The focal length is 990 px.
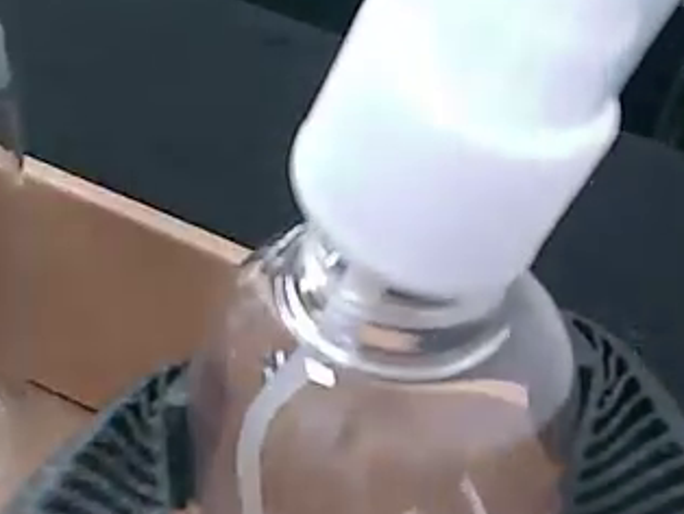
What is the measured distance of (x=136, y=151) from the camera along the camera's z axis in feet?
0.835

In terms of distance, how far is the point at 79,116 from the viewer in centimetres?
26.1

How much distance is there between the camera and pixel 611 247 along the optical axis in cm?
25.7

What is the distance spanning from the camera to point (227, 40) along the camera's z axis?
0.298 meters

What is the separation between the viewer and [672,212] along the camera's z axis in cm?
27.3

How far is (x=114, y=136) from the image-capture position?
257 mm
